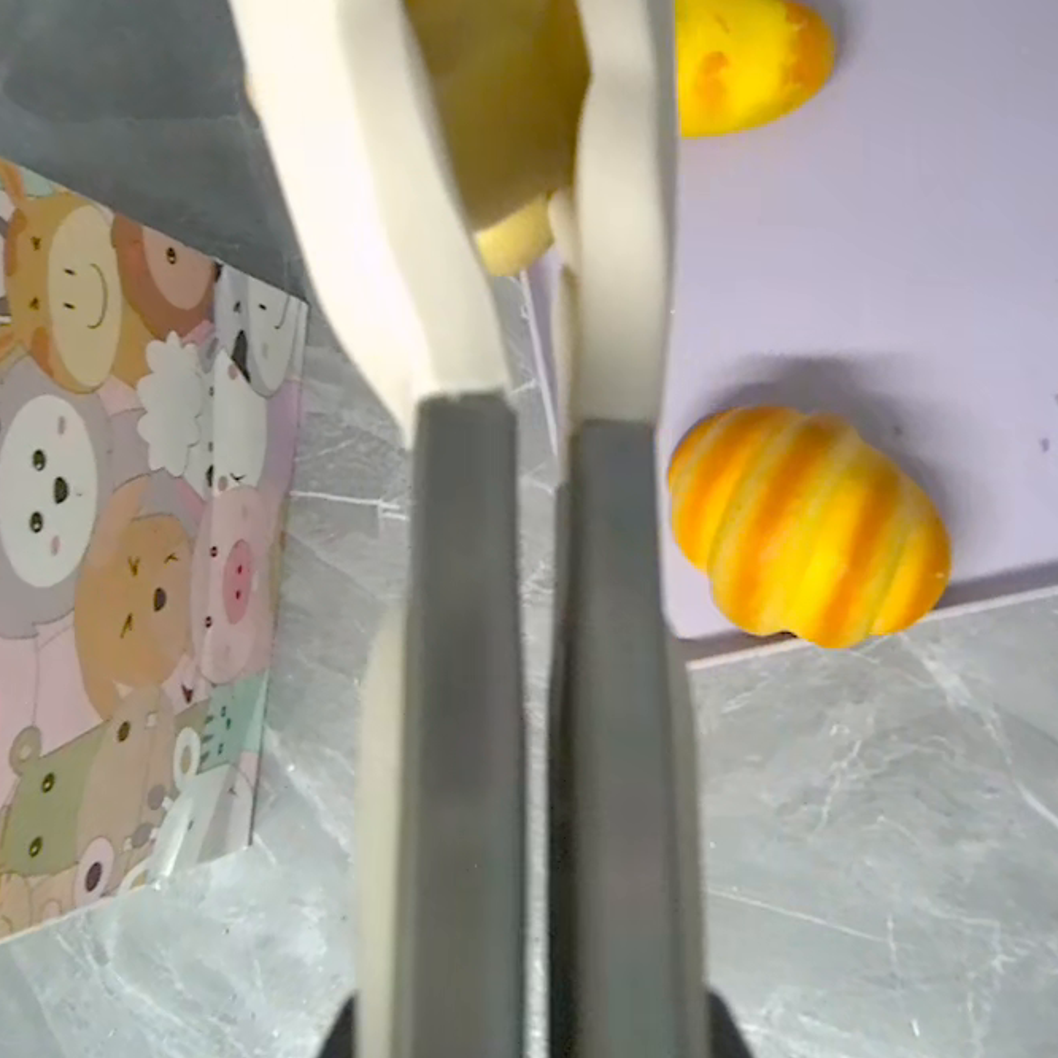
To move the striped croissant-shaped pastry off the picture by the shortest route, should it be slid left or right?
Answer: right
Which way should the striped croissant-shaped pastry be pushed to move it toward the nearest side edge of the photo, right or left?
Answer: right
